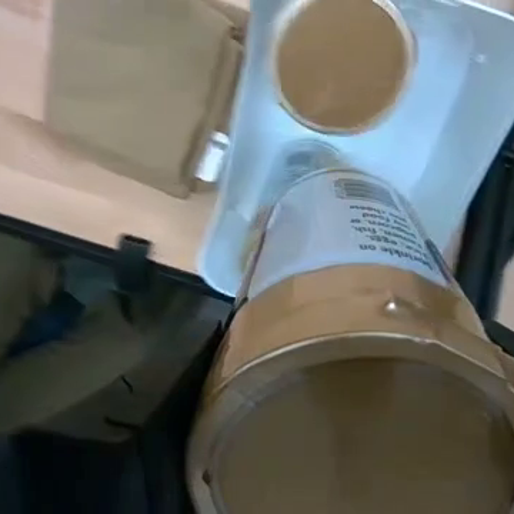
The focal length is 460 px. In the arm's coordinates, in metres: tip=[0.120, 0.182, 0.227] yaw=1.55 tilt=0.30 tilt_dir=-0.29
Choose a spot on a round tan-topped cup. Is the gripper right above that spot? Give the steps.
Round tan-topped cup: at (363, 400)
Going straight down, the gripper lands at: (351, 338)
Error right in the picture ≈ 0.001 m
Error up in the picture ≈ 0.018 m, after correcting for the viewing angle (in raw pixels, the point is below the landing spot)
Picture right, in the arm's axes = (cos(yaw), sin(yaw)) = (cos(1.55), sin(1.55)) = (0.021, 1.000)
Picture up, in the arm's axes = (-sin(yaw), cos(yaw)) = (-1.000, 0.021)
Move = error right × picture right + error up × picture up = 0.001 × (0.021, 1.000) + 0.018 × (-1.000, 0.021) = (-0.018, 0.001) m
Goal = tip + move = (0.120, 0.182) + (-0.018, 0.001) = (0.102, 0.183) m
Length of the move = √((-0.018)² + 0.001²) = 0.018 m
Lined up (within 0.02 m)? 0.018 < 0.02, so yes
